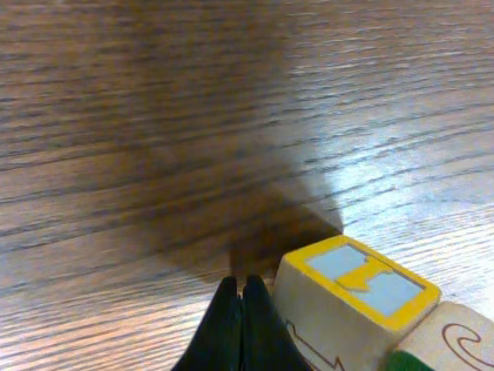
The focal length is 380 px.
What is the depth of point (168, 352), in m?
0.103
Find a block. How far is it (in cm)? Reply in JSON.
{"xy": [353, 301], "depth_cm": 8.1}
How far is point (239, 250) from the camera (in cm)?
10.0
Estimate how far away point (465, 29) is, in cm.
10.4
